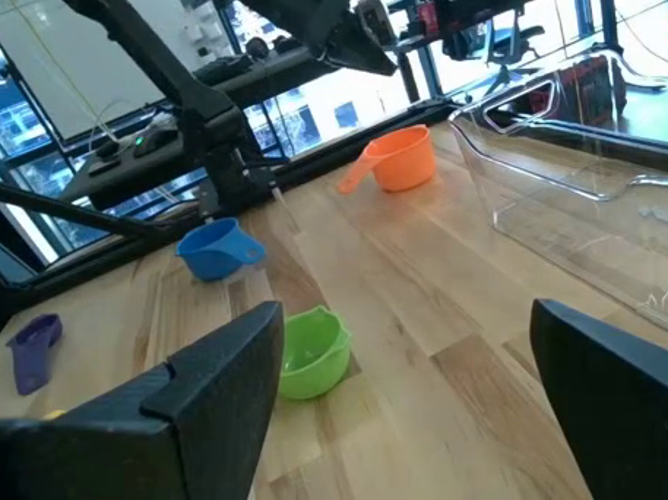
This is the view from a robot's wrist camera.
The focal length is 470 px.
sideways and up-down TCP shift to the green cup: 48 mm to the left; 141 mm down
forward gap from the fingertips along the tool axis to the green cup: 214 mm
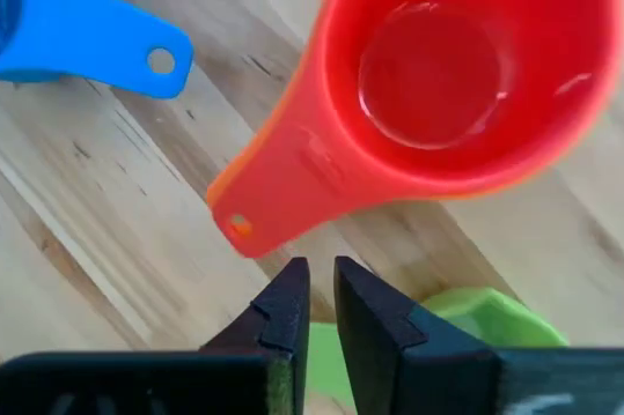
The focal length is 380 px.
sideways and up-down TCP shift to the small red plastic measuring cup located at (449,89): 54 mm to the right; 48 mm up
forward gap from the fingertips along the tool axis to the small red plastic measuring cup: 61 mm
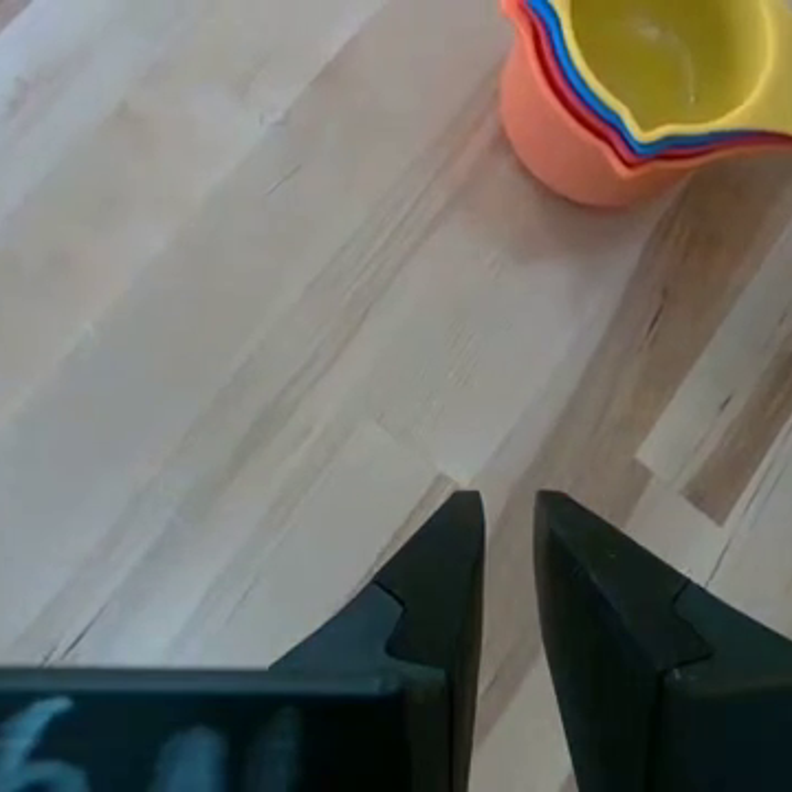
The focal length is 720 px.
sideways and up-down TCP shift to the yellow cup: 77 mm to the right; 81 mm up
forward gap from the fingertips along the tool axis to the yellow cup: 176 mm
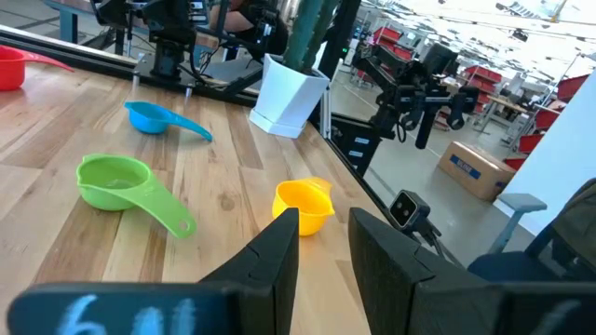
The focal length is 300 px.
forward gap from the fingertips along the tool axis to the small orange plastic measuring cup located at (303,194): 266 mm
